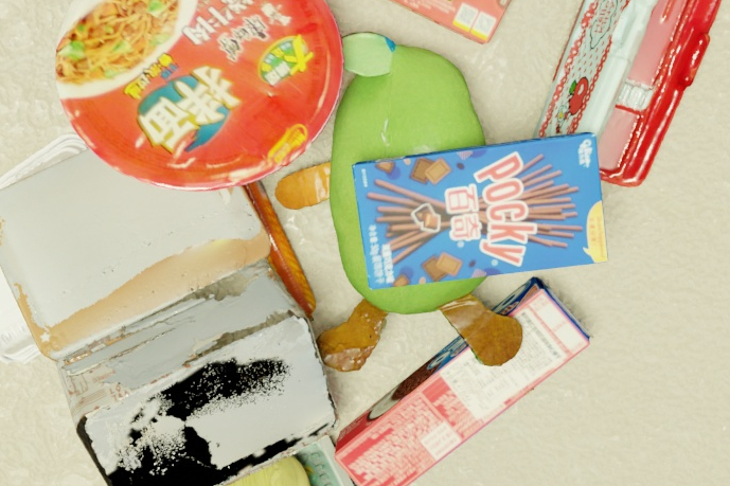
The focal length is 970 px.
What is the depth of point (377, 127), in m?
0.661
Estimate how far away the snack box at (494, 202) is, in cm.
63.9
